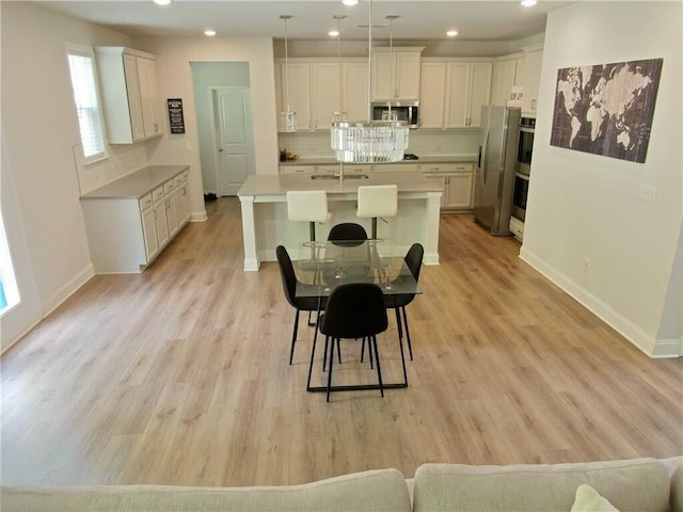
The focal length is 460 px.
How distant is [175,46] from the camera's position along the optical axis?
21.5 feet

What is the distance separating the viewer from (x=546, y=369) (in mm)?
3287

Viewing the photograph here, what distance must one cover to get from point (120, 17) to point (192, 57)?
1687 millimetres

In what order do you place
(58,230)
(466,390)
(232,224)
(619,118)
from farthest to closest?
(232,224) > (58,230) > (619,118) > (466,390)

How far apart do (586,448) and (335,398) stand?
146 centimetres

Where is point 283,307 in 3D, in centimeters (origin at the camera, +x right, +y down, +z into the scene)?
(-54, 48, 429)

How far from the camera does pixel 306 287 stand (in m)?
3.01

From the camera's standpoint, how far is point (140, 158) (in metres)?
6.65

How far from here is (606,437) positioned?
262cm

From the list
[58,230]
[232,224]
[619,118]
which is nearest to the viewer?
[619,118]

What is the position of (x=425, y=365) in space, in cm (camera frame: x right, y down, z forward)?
(60, 79, 335)

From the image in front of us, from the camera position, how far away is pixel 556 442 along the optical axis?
8.49ft

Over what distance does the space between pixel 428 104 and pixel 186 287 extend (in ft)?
15.7

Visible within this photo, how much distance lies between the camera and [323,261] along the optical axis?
3.42 metres

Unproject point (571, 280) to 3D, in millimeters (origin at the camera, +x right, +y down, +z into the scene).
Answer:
(2241, 234, 4527)

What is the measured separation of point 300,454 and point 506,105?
6.08 meters

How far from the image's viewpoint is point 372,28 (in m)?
5.89

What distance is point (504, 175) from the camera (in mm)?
6238

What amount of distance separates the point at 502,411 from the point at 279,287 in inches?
101

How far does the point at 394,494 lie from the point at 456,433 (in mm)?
1478

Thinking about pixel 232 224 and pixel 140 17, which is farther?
pixel 232 224

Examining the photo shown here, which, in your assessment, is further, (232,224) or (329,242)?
(232,224)

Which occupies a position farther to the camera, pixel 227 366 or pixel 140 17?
pixel 140 17
